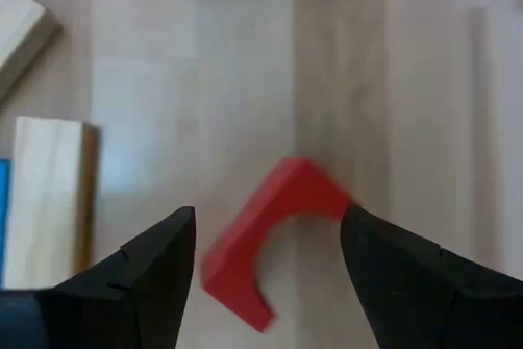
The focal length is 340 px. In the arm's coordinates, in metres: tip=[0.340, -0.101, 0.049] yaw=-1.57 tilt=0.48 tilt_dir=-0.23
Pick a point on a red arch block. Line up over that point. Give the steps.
Red arch block: pixel (298, 191)
Where the gripper would land: (254, 220)
Error right in the image ≈ 0.017 m
Error up in the image ≈ 0.012 m
Image right, in the arm's axes = (cos(yaw), sin(yaw)) = (cos(-1.57), sin(-1.57)) = (0.001, -1.000)
Image up, in the arm's axes = (-sin(yaw), cos(yaw)) = (1.000, 0.001)
Move = error right × image right + error up × image up = 0.017 × (0.001, -1.000) + 0.012 × (1.000, 0.001) = (0.012, -0.017) m
New position = tip + move = (0.340, -0.101) + (0.012, -0.017) = (0.352, -0.118) m
Length of the move = √(0.012² + (-0.017)²) = 0.021 m
Lined up before the move (within 0.02 m)? 0.021 ≥ 0.02, so no
